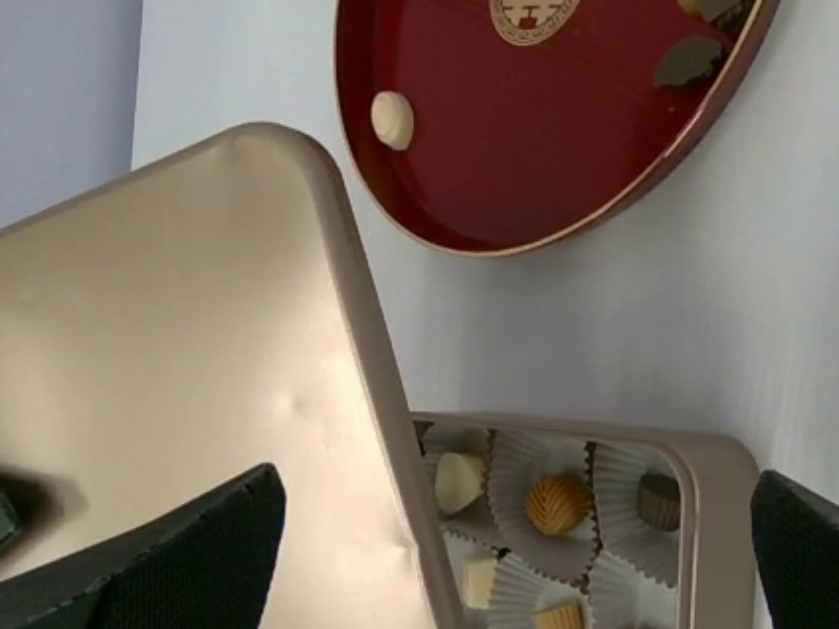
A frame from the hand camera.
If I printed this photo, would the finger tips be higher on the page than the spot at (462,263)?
no
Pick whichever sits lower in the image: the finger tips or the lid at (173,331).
the finger tips
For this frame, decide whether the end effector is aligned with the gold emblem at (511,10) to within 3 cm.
no
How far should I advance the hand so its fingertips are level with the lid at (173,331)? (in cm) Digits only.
7.3
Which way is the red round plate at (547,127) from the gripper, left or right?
right
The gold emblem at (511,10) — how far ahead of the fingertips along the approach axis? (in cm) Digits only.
34.2
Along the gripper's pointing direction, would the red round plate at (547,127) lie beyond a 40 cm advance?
no
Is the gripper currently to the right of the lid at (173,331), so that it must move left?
yes
